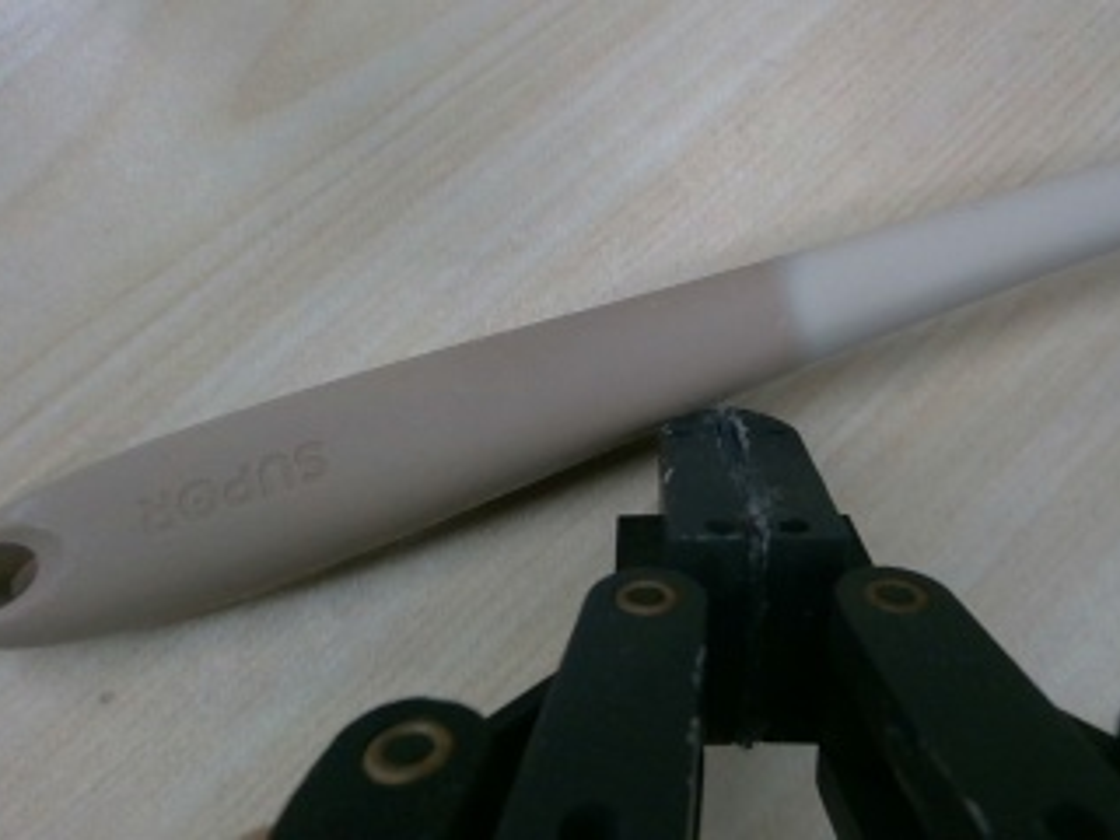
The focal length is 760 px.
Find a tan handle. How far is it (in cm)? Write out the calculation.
Position in the image: (302, 481)
Opposite edges: (327, 386), (379, 542)
Span in the image = sqrt((379 - 327)**2 + (542 - 386)**2) = 164 px
Physical span ~ 2.2 cm
Distance from the camera = focal length * physical span / span in the image = 760 * 2.2 / 164 = 10.2 cm
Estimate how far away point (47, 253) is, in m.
0.118
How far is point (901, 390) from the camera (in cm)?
12.3
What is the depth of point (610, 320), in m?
0.105
